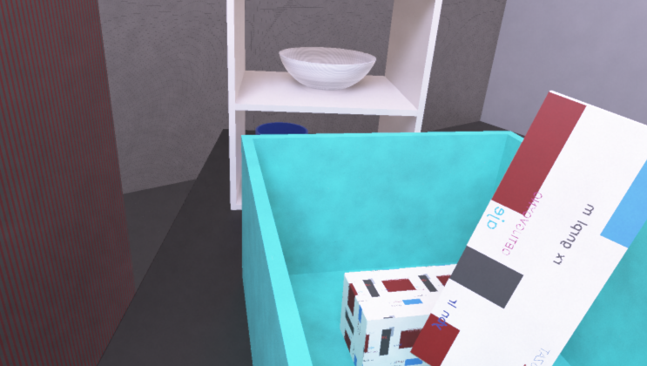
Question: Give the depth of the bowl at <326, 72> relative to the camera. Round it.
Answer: The camera is 26 inches from the bowl at <326, 72>.

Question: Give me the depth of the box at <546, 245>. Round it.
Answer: Estimated at 9 inches.

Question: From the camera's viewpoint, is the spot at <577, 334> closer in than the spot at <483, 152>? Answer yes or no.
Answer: Yes.

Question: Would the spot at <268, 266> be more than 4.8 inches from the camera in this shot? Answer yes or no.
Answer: Yes.

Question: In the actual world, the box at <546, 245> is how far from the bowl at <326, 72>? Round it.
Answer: They're about 19 inches apart.

